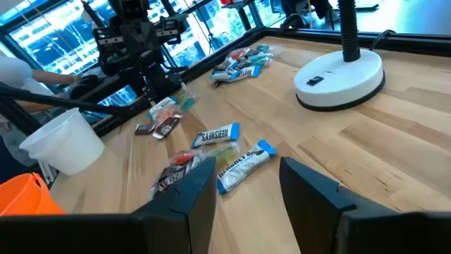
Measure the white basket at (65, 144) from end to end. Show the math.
Actual size ~ 14.1 cm
Endpoints: (45, 123), (79, 170)
Size in the image = sqrt((79 - 45)**2 + (170 - 123)**2) = 58 px
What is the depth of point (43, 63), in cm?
309.1
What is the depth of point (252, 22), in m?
3.365
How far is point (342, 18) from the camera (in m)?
0.313
